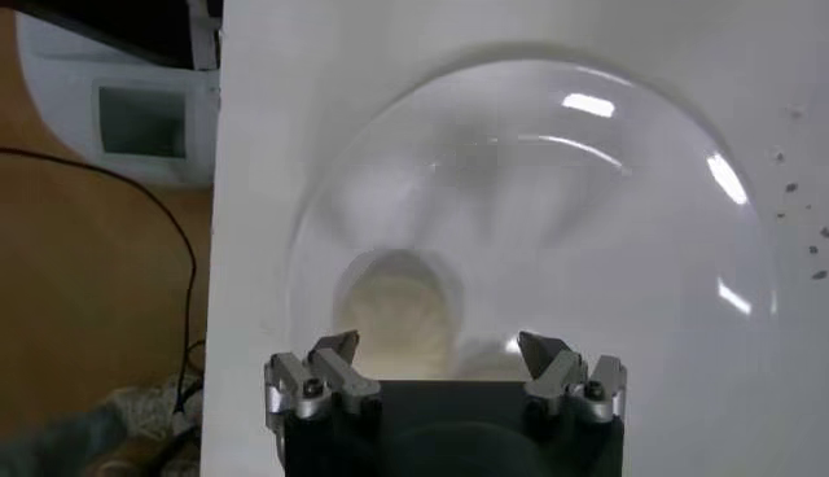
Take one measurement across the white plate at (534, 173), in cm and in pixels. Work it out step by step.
Real span ≈ 32.8 cm
Edge pixels: (333, 167), (776, 332)
Apparent span = sqrt((776 - 333)^2 + (332 - 167)^2) = 473 px
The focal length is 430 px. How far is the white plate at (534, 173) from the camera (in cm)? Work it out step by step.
Distance from the camera = focal length * real span / apparent span = 430 * 32.8 / 473 = 29.8 cm
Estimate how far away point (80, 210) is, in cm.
107.0
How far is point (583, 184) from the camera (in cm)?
29.4
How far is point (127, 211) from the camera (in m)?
1.068
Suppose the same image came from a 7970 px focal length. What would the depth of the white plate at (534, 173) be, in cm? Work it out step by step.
Distance from the camera = focal length * real span / apparent span = 7970 * 32.8 / 473 = 552.7 cm
